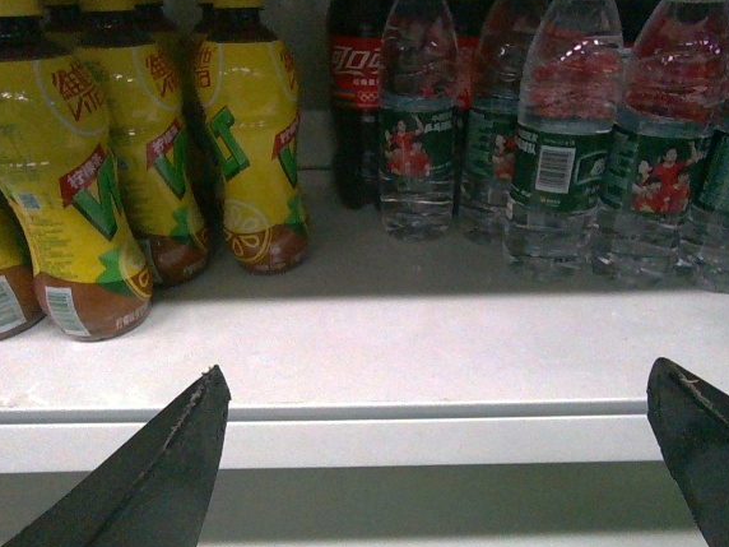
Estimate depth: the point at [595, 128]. 13.1 in
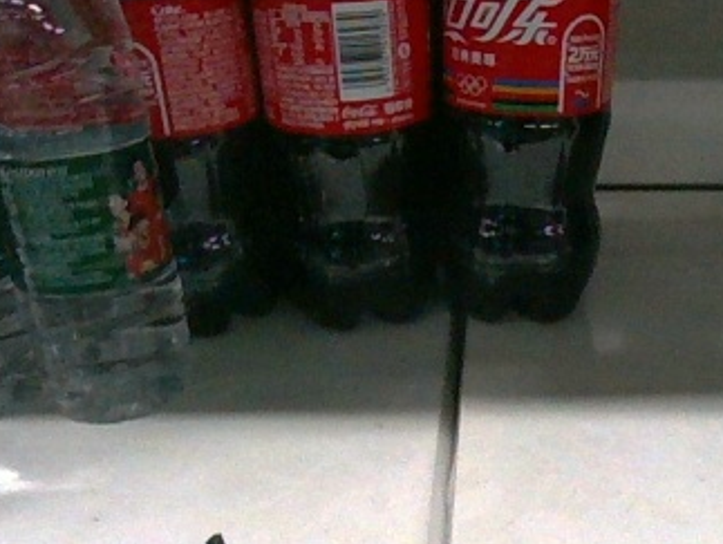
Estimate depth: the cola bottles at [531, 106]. 15.3 in
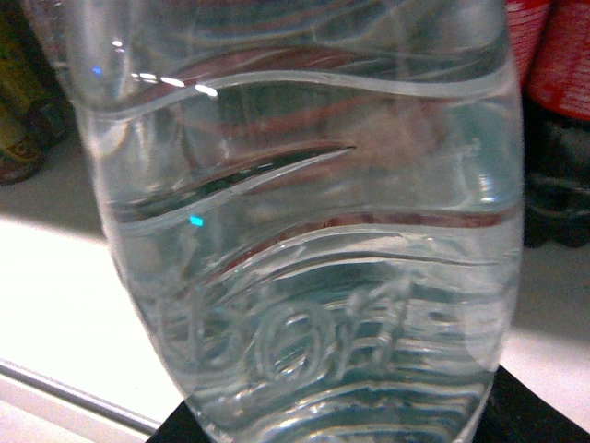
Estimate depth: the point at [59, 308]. 10.6 in
